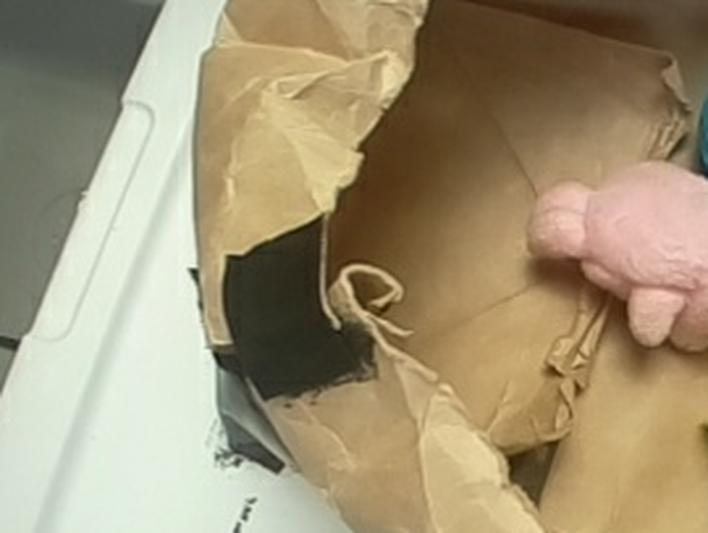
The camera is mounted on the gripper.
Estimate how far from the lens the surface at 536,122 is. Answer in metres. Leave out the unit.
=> 0.277
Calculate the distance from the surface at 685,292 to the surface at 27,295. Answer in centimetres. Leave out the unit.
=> 28.7
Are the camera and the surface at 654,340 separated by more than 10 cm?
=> Yes
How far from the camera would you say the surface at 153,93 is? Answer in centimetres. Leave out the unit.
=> 31.0
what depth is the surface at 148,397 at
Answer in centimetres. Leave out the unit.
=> 28.1
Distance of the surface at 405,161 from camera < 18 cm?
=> No
